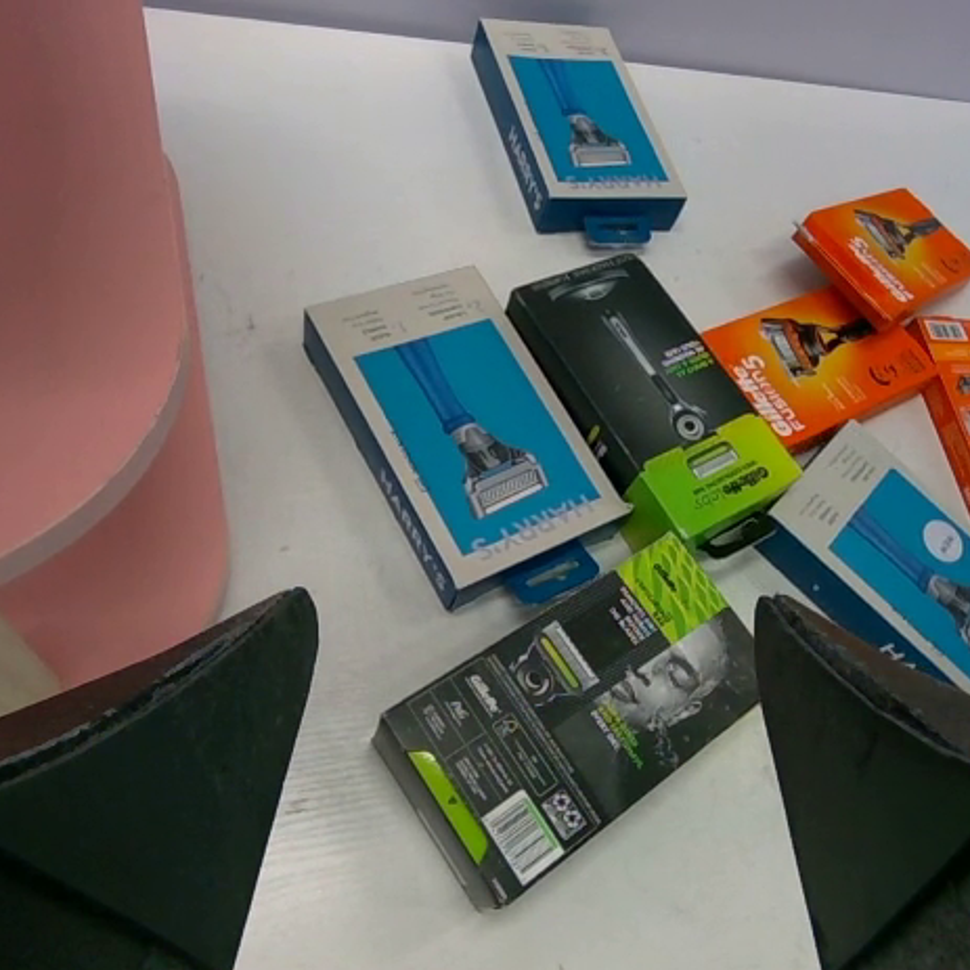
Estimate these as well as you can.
### Which has the lower depth value, the blue pack at (596, 172) or the black-lime pack at (543, 738)?
The black-lime pack

### What does the black-lime pack at (543, 738) measure lengthwise?
Around 18.3 cm

### Would the black-lime pack at (543, 738) go between two walls 5.8 cm apart? Answer yes or no.
No

### Distance of the black-lime pack at (543, 738) relative to the orange pack at (805, 357)?
Around 34.3 cm

